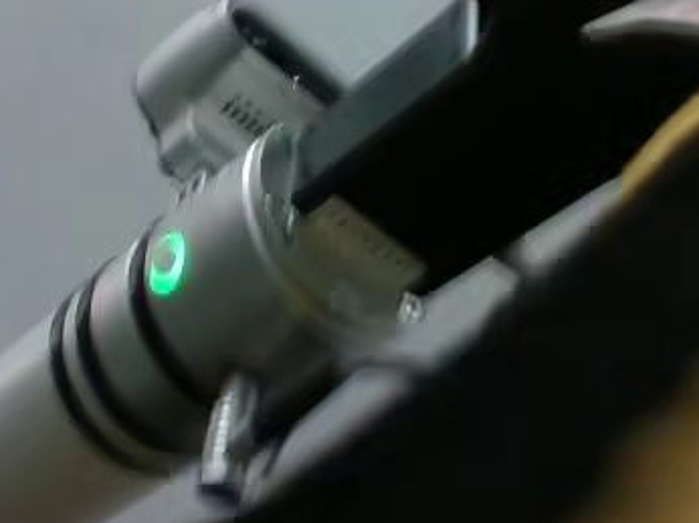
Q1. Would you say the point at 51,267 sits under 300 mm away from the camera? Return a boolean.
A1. false

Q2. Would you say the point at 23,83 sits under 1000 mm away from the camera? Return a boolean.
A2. true

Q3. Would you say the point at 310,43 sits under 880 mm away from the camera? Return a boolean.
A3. true

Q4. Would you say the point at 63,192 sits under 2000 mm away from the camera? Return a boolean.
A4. true

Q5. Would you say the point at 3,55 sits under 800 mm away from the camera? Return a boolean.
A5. true

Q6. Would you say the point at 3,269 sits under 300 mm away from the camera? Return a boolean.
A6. false

